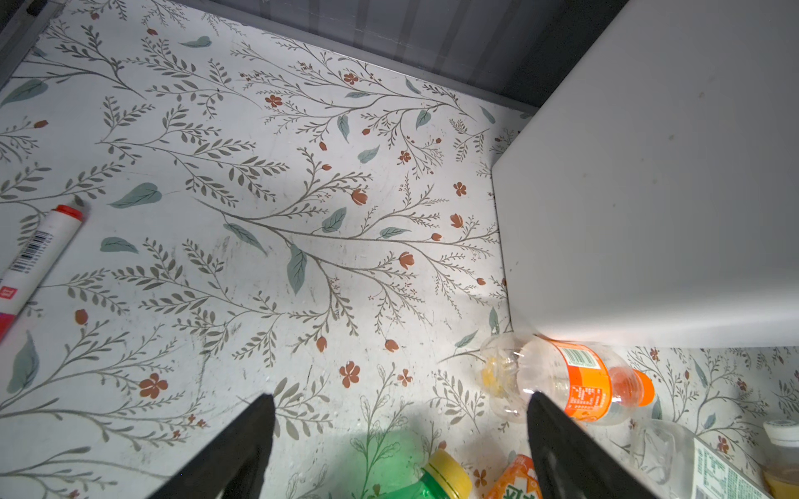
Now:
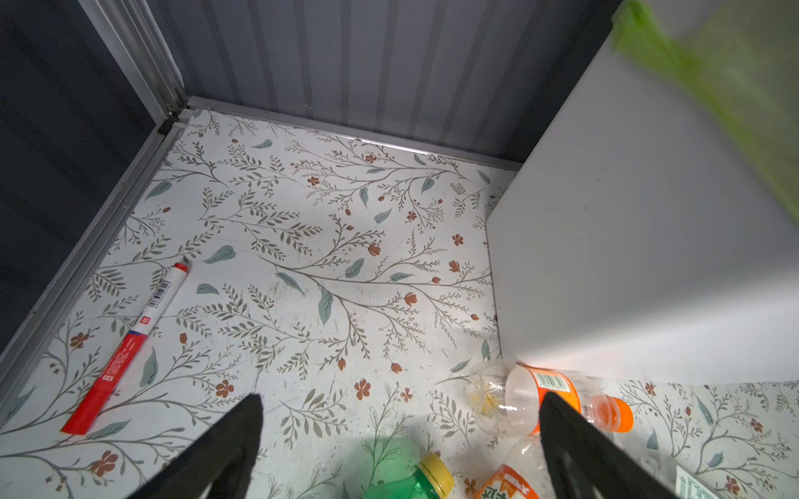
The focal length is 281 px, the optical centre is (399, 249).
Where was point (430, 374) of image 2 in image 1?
[432, 351]
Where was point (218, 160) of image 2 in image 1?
[127, 58]
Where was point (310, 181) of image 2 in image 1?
[269, 101]
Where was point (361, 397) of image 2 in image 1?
[348, 384]
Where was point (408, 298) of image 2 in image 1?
[404, 259]
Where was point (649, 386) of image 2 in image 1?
[654, 351]
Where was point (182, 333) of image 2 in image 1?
[80, 310]
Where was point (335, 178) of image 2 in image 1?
[304, 100]
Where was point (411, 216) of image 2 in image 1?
[404, 157]
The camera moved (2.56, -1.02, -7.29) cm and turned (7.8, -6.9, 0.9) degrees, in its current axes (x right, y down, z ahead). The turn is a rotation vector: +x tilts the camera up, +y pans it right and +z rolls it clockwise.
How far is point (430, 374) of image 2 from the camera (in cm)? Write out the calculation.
In image 1: (432, 351)
Lens distortion: small, but non-square pixels can throw off triangulation
Depth by eye: about 30.0 cm
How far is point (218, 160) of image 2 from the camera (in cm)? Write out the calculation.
In image 1: (127, 58)
Lens distortion: small, but non-square pixels can throw off triangulation
Depth by eye: about 37.4 cm
